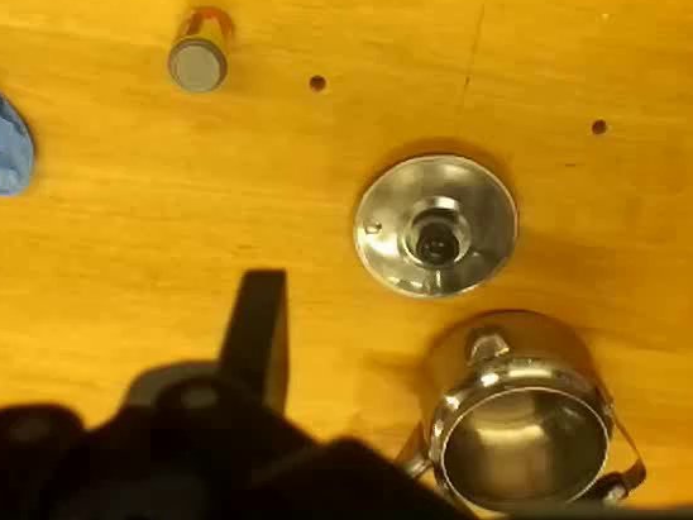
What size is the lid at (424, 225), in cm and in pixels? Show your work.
Physical span ≈ 9.3 cm
Endpoints: (354, 225), (516, 225)
Span in the image = 516 − 354 = 162 px
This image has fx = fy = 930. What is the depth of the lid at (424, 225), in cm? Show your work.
Distance from the camera = focal length × physical span / span in the image = 930 × 9.3 / 162 = 53.4 cm
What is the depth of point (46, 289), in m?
0.57
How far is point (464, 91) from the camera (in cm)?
51.0
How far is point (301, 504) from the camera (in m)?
0.09
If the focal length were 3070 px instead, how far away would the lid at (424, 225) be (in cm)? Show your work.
Distance from the camera = focal length × physical span / span in the image = 3070 × 9.3 / 162 = 176.2 cm
